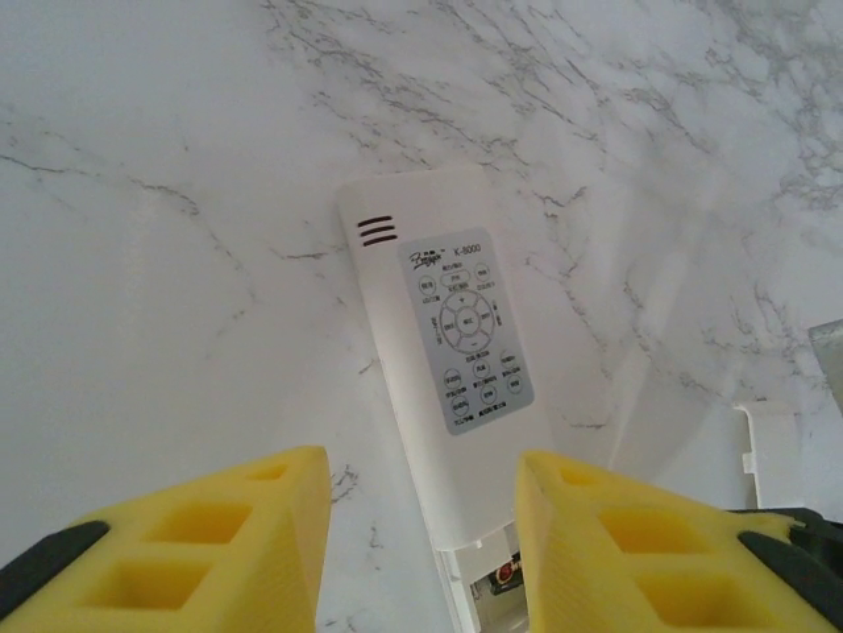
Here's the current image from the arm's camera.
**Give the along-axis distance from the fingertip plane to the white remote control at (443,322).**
70 millimeters.

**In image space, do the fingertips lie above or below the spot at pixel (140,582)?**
Above.

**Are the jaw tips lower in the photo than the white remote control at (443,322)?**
Yes.

